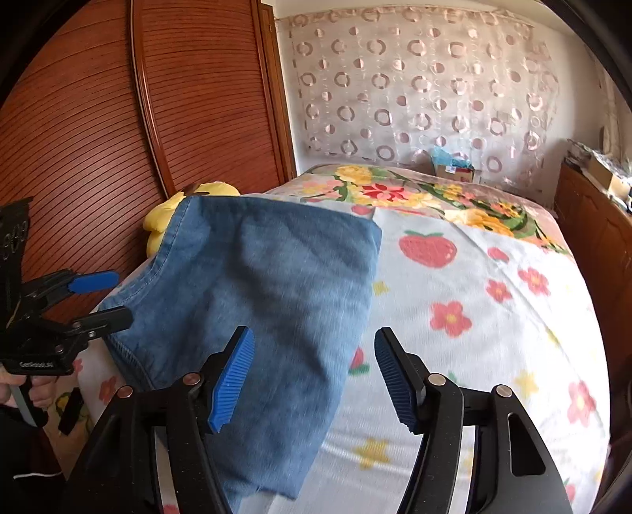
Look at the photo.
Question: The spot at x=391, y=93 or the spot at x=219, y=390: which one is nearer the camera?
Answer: the spot at x=219, y=390

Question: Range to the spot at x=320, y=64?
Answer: 1.50 metres

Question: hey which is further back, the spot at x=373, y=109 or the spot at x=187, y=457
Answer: the spot at x=373, y=109

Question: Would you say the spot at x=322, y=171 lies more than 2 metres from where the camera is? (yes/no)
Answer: no

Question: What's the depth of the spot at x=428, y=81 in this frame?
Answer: 1.29 metres

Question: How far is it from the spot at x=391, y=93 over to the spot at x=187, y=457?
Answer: 2.15 metres

